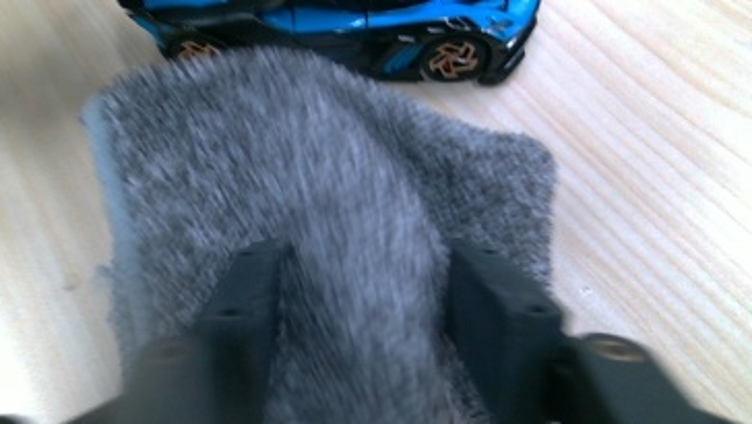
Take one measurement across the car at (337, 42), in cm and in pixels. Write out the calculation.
True size: about 12.7 cm
Endpoints: (158, 42), (523, 42)
Size in the image = 523 - 158 = 365 px
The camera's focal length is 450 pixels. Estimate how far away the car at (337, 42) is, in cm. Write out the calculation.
Depth = focal length * true size / size in the image = 450 * 12.7 / 365 = 15.7 cm
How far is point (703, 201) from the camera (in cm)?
14.5
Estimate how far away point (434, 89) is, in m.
0.17
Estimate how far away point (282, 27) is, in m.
0.15
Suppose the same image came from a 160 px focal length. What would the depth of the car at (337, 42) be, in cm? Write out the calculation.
Depth = focal length * true size / size in the image = 160 * 12.7 / 365 = 5.6 cm
